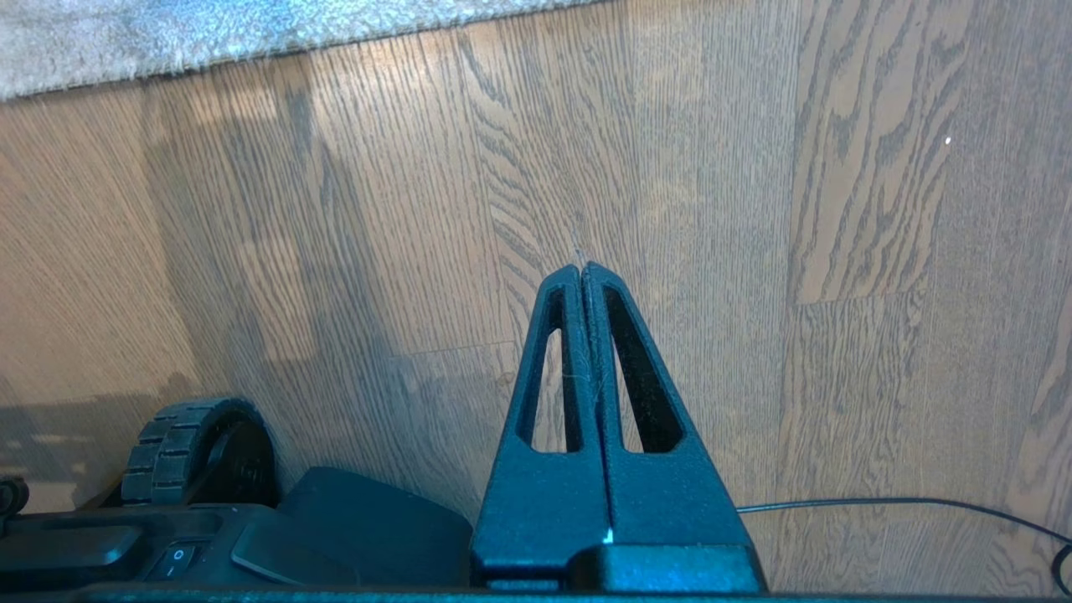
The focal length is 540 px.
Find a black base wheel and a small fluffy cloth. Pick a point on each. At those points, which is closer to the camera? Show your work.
Black base wheel: pixel (203, 438), depth ≈ 45.3 cm
Small fluffy cloth: pixel (76, 43), depth ≈ 38.8 cm
Depths: 38.8 < 45.3
Closer to the camera: small fluffy cloth
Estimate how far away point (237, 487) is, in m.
0.486
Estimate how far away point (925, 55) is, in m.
0.400
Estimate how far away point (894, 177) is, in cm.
43.7
